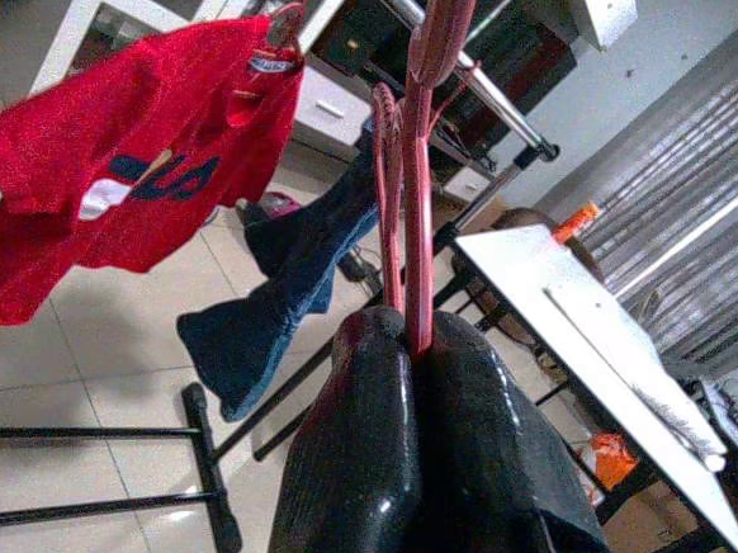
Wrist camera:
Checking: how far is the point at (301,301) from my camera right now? 590mm
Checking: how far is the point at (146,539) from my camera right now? 839mm
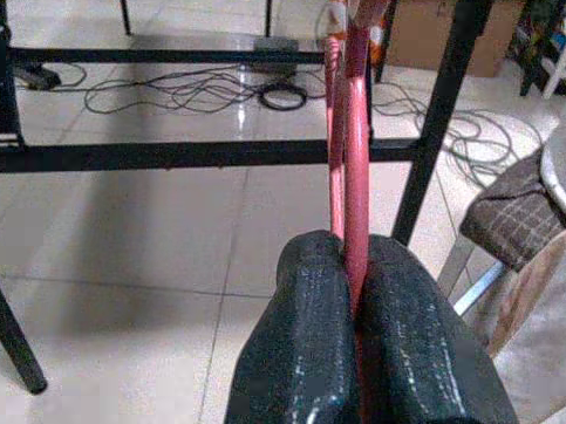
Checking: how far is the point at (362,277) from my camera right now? 76mm
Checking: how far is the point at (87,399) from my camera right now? 772mm
